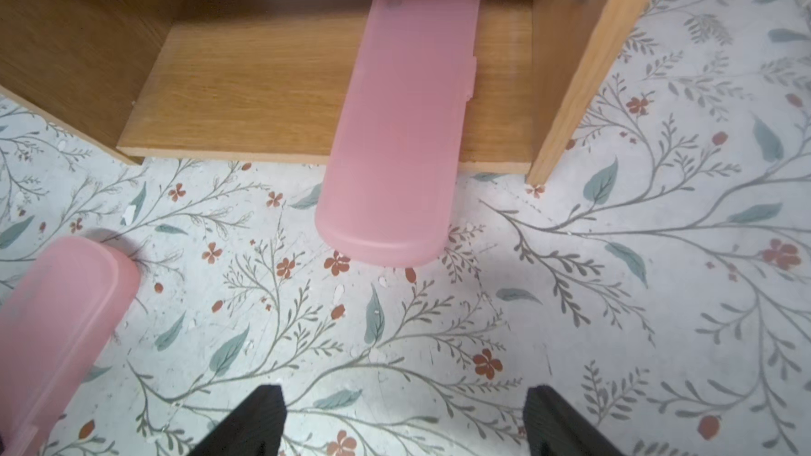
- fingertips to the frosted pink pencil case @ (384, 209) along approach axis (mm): 90
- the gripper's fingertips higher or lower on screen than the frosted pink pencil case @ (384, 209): lower
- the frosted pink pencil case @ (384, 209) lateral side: left
